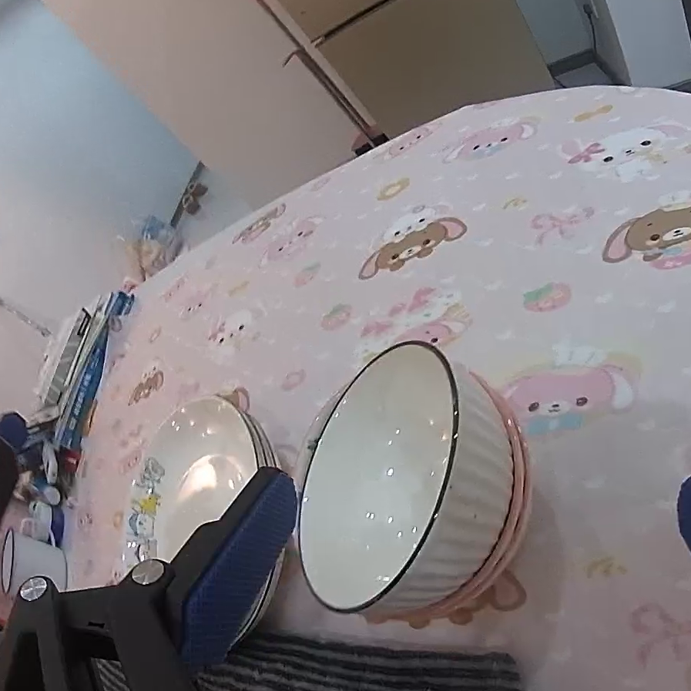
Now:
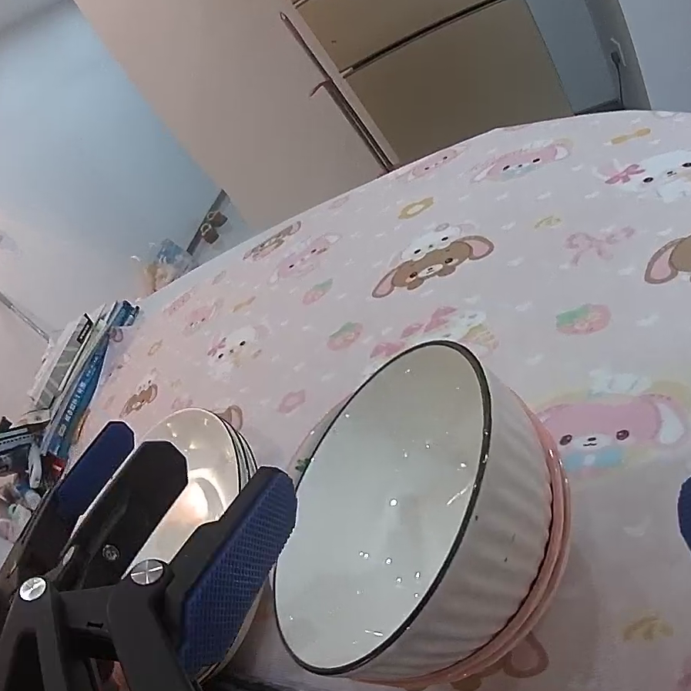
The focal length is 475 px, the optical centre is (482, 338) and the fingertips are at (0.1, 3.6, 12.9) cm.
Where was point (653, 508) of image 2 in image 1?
[608, 465]
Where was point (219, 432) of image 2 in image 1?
[233, 417]
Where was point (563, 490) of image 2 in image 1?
[523, 456]
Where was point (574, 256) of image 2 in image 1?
[538, 237]
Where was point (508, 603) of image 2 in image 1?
[482, 549]
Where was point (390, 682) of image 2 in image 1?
[397, 617]
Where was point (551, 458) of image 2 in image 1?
[512, 432]
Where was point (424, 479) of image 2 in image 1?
[412, 452]
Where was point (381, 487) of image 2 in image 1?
[377, 461]
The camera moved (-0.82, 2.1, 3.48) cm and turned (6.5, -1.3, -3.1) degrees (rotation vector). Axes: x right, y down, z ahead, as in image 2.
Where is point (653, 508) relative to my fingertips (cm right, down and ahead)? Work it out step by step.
In image 1: (608, 465)
Lens distortion: too large to triangulate
Depth ≈ 18.4 cm
Right of the camera ≈ 7.3 cm
Down from the camera ≈ 7.3 cm
From the fingertips = (right, down, depth) − fingertips = (7.3, 7.3, 18.4) − (0.1, 3.6, 12.9) = (7.2, 3.7, 5.5) cm
Would closing now pinch that exact spot? no
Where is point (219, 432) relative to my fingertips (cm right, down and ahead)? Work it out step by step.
In image 1: (233, 417)
Lens distortion: too large to triangulate
Depth ≈ 26.5 cm
Right of the camera ≈ -16.7 cm
Down from the camera ≈ 6.0 cm
From the fingertips = (right, down, depth) − fingertips = (-16.7, 6.0, 26.5) − (0.1, 3.6, 12.9) = (-16.8, 2.4, 13.6) cm
Would closing now pinch that exact spot? no
